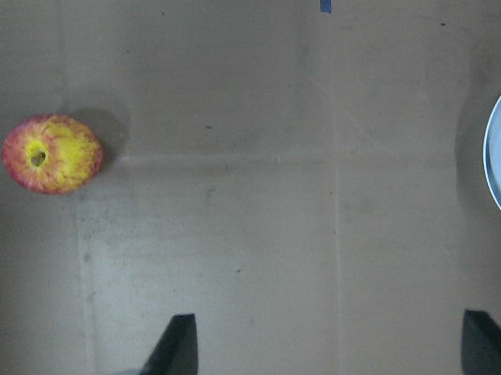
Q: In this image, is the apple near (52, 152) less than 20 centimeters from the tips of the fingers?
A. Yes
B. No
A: B
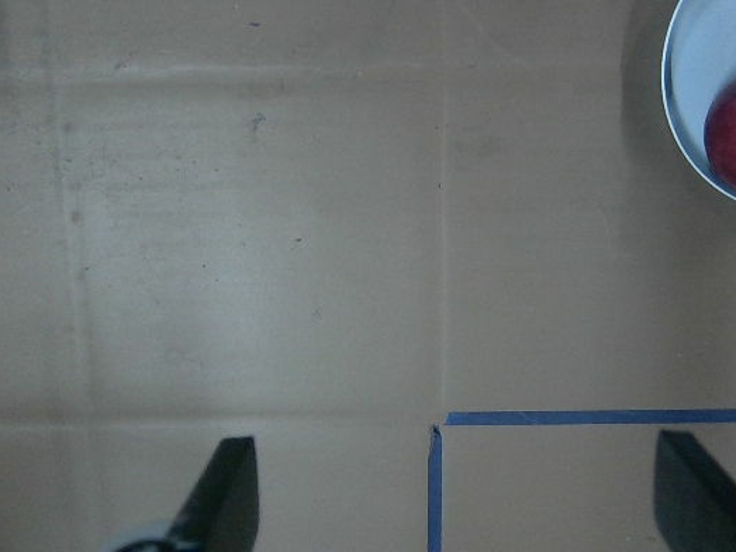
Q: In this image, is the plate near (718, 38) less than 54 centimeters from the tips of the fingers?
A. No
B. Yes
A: B
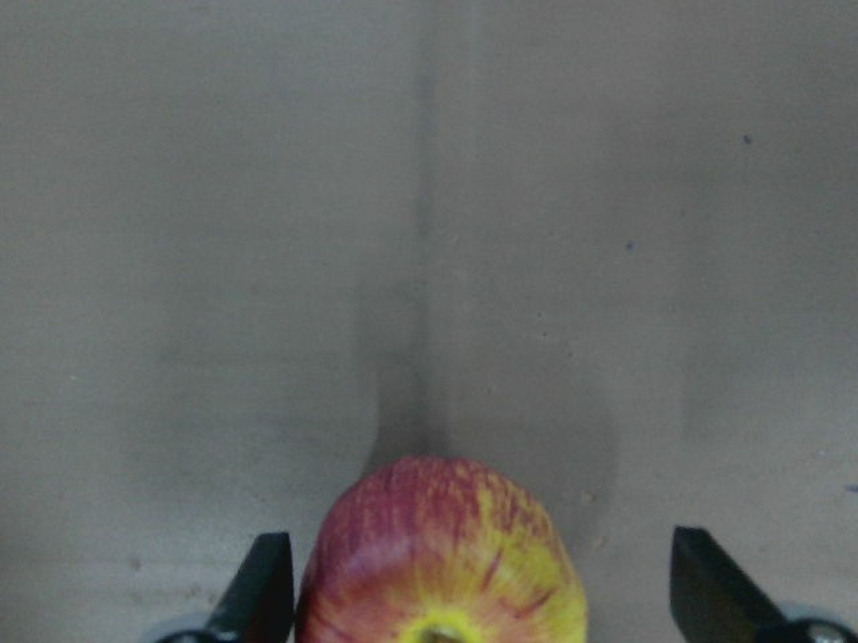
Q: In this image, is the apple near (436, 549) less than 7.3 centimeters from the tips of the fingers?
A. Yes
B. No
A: A
